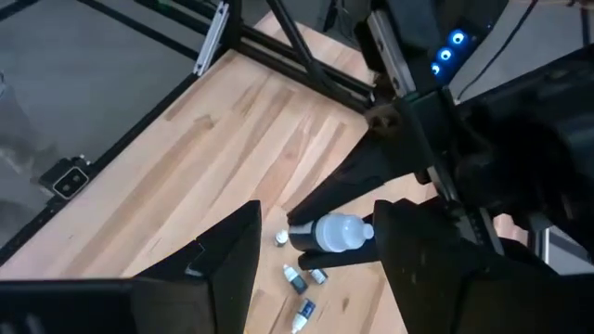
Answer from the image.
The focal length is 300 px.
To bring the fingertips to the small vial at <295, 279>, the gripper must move 1.0 cm to the left, 26.1 cm down and 26.4 cm forward.
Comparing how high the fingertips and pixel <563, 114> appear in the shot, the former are lower.
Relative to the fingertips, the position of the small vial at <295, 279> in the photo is lower.
